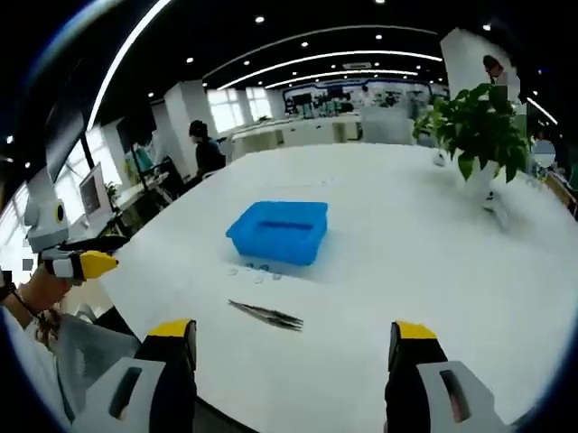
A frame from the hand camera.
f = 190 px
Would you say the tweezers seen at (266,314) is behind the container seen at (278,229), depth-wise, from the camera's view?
Nope

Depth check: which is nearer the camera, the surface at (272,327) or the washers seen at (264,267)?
The surface at (272,327)

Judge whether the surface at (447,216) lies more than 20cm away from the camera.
Yep

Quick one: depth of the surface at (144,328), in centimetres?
23.1cm

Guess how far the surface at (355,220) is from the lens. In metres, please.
0.382m

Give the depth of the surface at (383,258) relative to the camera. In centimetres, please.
28.8cm

